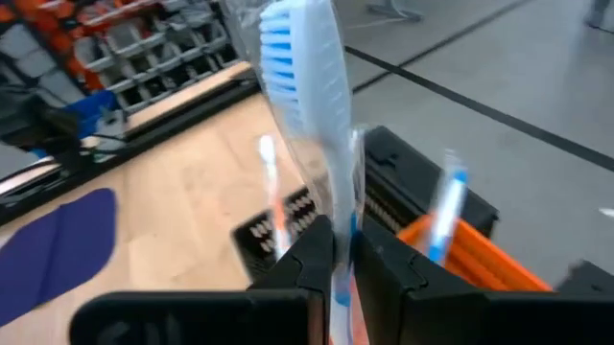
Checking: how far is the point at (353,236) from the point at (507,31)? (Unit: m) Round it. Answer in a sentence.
They're about 2.7 m apart.
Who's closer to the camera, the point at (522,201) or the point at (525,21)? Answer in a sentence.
The point at (522,201) sits closer.
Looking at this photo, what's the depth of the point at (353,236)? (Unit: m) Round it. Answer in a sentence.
The camera is 0.1 m from the point at (353,236).
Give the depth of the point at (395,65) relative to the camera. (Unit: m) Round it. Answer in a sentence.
It's 2.2 m away.
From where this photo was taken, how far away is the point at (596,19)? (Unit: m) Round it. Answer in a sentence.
That's 1.9 m.
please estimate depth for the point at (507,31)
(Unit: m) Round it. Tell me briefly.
About 2.1 m from the camera.
